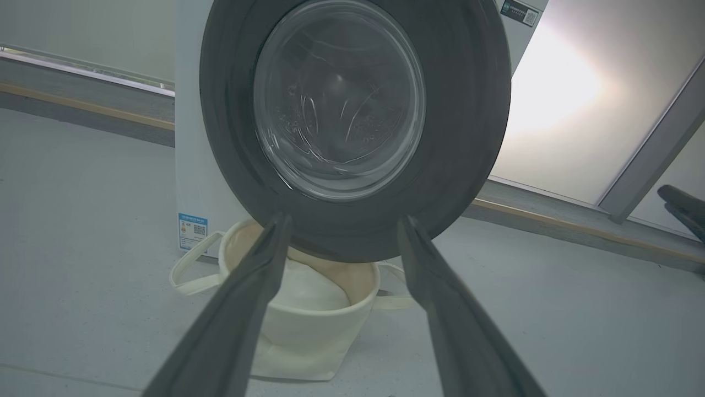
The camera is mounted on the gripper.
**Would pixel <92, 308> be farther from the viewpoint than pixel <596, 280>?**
no

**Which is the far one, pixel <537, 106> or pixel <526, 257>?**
pixel <537, 106>

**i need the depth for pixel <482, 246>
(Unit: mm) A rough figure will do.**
about 1162 mm

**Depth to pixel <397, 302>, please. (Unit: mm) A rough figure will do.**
about 515 mm

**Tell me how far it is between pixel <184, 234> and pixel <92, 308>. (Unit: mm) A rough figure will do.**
about 222 mm

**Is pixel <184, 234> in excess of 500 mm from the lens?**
yes

